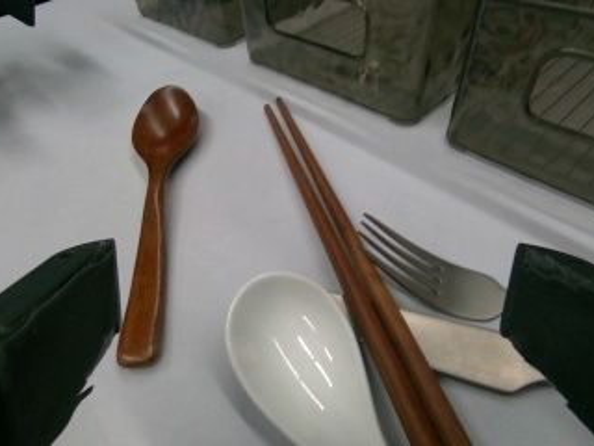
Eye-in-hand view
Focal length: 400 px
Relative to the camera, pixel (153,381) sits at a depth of 0.146 meters.
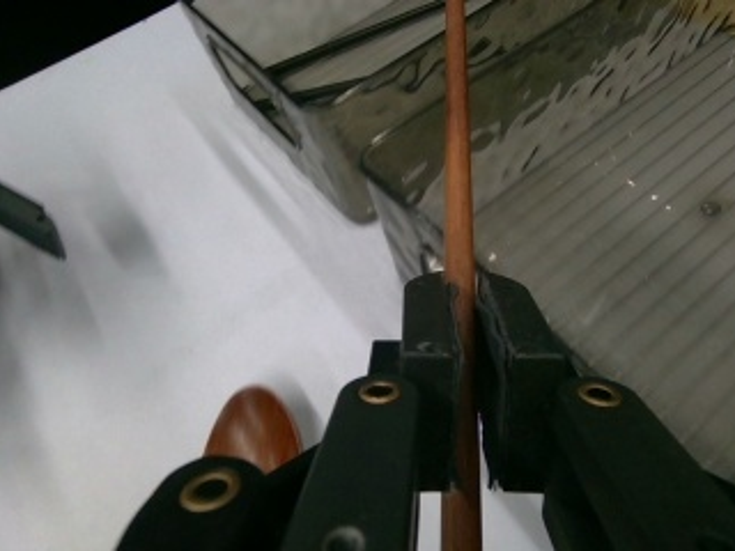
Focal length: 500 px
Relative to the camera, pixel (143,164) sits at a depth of 0.322 meters.
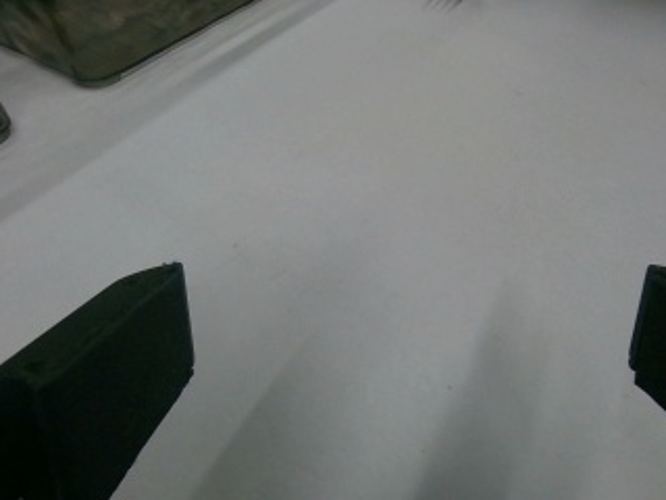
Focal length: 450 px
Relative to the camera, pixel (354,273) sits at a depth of 0.151 meters.
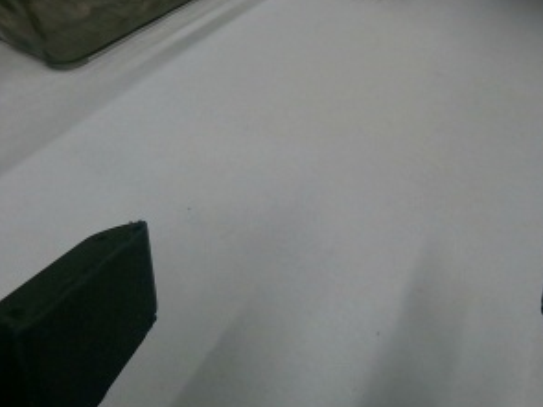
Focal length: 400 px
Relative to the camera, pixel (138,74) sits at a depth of 0.206 meters.
